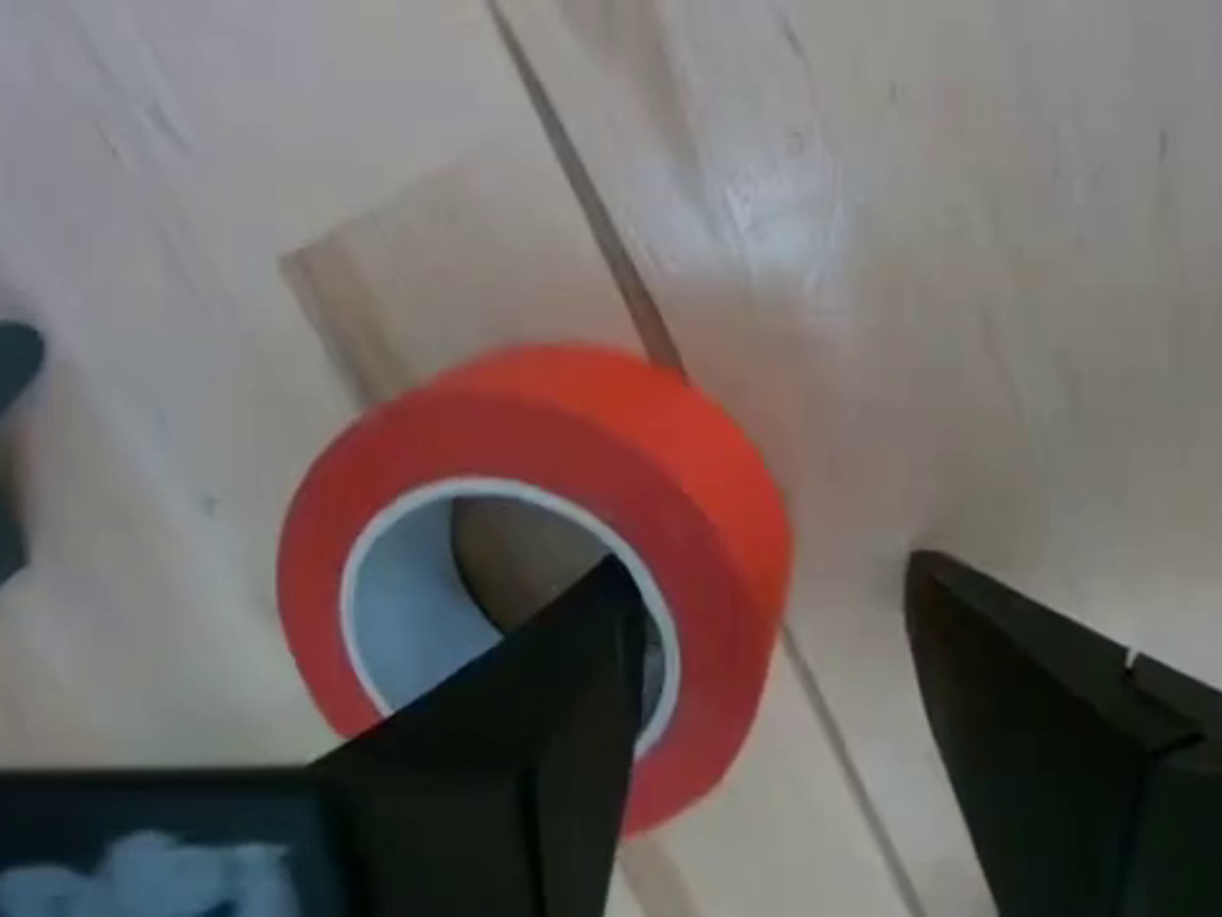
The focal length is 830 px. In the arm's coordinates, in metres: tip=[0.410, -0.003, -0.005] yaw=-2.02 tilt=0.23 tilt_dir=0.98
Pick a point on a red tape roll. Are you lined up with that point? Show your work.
Red tape roll: pixel (566, 429)
Where the gripper would land: (798, 598)
Error right in the picture ≈ -0.023 m
Error up in the picture ≈ 0.027 m
Picture right, in the arm's axes = (cos(yaw), sin(yaw)) = (cos(-2.02), sin(-2.02)) = (-0.434, -0.901)
Picture up, in the arm's axes = (-sin(yaw), cos(yaw)) = (0.901, -0.434)
Move = error right × picture right + error up × picture up = -0.023 × (-0.434, -0.901) + 0.027 × (0.901, -0.434) = (0.034, 0.009) m
New position = tip + move = (0.410, -0.003) + (0.034, 0.009) = (0.444, 0.006) m
Distance to move = √(0.034² + 0.009²) = 0.035 m
Lined up (within 0.02 m)? 0.035 ≥ 0.02, so no
